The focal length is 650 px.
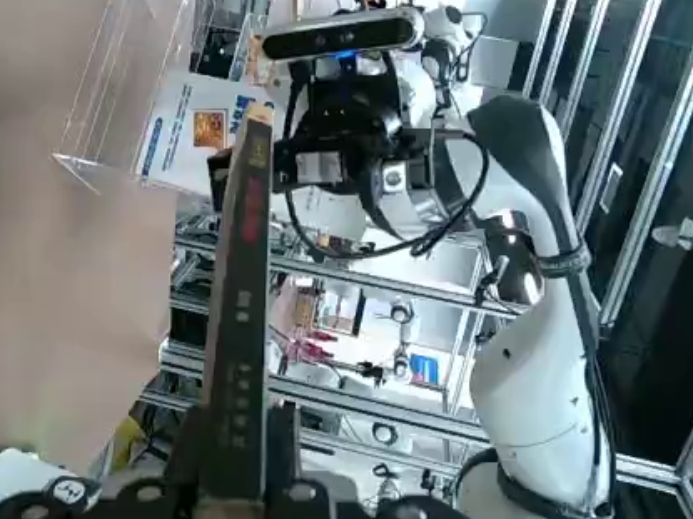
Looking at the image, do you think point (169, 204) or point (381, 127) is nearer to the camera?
point (381, 127)

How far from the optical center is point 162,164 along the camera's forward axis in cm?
86.0

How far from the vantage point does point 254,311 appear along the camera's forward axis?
15.9 centimetres

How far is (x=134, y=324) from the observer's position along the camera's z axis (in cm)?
124.7

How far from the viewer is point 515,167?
57.1 cm

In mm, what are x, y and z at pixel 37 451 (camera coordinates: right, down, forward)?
(-459, 286, 929)

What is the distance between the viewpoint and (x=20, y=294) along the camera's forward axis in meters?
0.79

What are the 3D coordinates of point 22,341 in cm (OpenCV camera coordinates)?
(-42.7, 10.9, 81.9)

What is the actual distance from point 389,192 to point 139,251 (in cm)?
81.0

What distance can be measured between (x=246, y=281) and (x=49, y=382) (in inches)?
34.66

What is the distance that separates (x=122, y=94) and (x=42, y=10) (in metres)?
0.26

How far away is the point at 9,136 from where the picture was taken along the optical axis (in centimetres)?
68.8

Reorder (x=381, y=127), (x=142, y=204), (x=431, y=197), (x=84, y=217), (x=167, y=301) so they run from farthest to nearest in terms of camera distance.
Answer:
(x=167, y=301)
(x=142, y=204)
(x=84, y=217)
(x=431, y=197)
(x=381, y=127)

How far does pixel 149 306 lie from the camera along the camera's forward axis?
1.32 meters

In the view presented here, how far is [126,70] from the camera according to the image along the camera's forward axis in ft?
3.14

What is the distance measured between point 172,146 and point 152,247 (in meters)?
0.44

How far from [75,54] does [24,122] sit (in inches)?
5.46

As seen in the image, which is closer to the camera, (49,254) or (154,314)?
(49,254)

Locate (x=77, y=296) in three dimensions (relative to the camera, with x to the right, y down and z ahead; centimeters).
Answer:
(-41.3, 5.7, 96.1)

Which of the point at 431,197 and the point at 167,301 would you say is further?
the point at 167,301

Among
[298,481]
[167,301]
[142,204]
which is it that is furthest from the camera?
[167,301]

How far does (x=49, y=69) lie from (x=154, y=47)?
0.33 m

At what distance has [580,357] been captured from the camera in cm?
61.9
